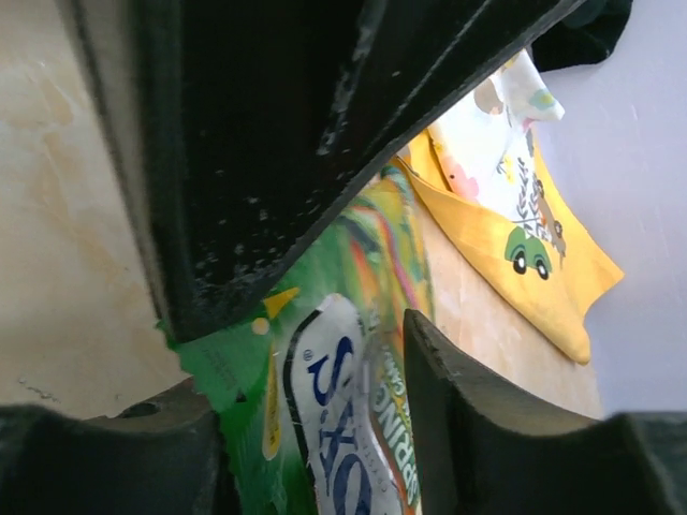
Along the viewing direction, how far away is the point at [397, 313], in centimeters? 14.9
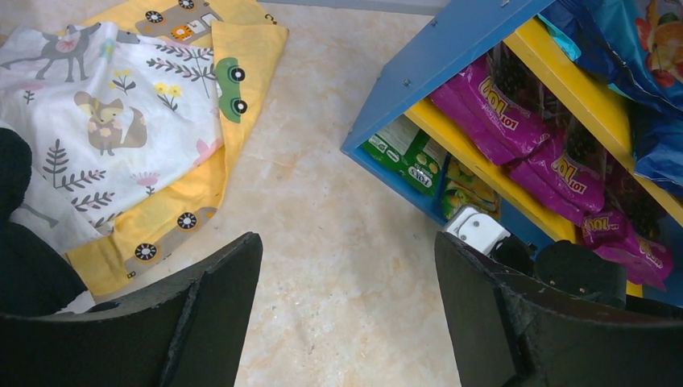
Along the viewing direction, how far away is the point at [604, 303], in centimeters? 27.9
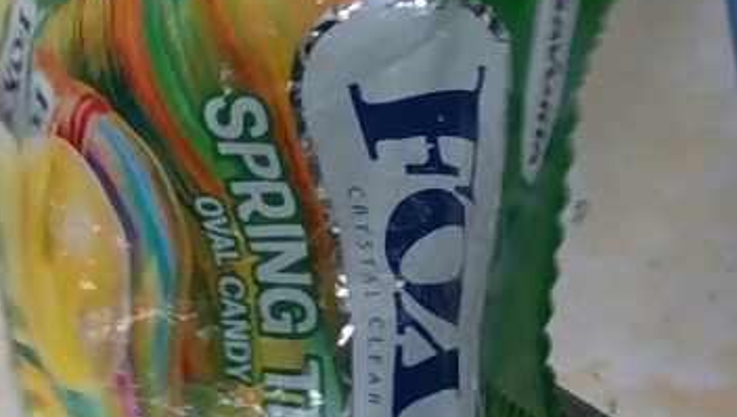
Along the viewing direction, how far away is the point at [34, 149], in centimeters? 15.8
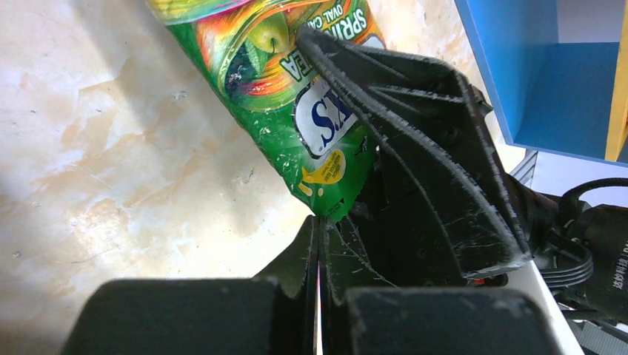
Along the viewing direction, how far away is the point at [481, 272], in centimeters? 11.8
